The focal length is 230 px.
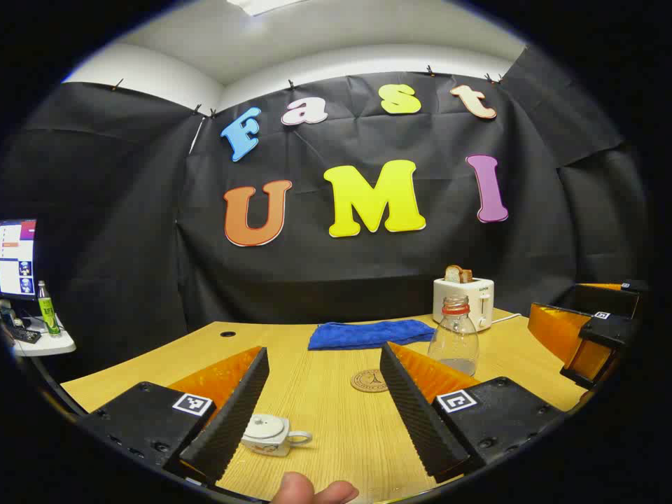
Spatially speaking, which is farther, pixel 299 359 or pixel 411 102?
pixel 411 102

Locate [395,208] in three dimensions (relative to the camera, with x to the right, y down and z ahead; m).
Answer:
(0.207, -0.171, 0.751)

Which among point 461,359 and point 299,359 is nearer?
point 461,359

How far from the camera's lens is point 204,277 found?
2.771ft

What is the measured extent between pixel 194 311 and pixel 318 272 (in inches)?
24.46

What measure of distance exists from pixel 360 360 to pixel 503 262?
66.4 cm

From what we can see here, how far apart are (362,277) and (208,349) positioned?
54.7 centimetres

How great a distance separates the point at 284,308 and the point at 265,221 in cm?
38.2

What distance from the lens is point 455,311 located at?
24.4 cm

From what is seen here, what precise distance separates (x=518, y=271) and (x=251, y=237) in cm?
105.3

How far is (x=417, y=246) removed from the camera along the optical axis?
2.387 ft

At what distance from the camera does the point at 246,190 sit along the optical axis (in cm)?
87.4

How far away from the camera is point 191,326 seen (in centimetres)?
82.1

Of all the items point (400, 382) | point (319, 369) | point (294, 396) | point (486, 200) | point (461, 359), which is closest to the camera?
point (400, 382)

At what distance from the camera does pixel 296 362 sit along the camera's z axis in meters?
0.45

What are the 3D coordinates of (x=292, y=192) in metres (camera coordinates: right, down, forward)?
(-0.167, -0.264, 0.826)

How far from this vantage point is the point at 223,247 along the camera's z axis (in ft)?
2.73

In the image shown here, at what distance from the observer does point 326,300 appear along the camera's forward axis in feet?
2.49

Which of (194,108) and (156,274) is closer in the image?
(156,274)

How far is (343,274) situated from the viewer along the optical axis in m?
0.75

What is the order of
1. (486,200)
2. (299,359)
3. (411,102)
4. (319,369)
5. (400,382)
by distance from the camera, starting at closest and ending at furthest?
(400,382) → (319,369) → (299,359) → (486,200) → (411,102)

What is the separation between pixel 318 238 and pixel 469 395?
0.74 meters

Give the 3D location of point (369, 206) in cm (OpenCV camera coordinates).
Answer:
(11.8, -18.3, 76.8)
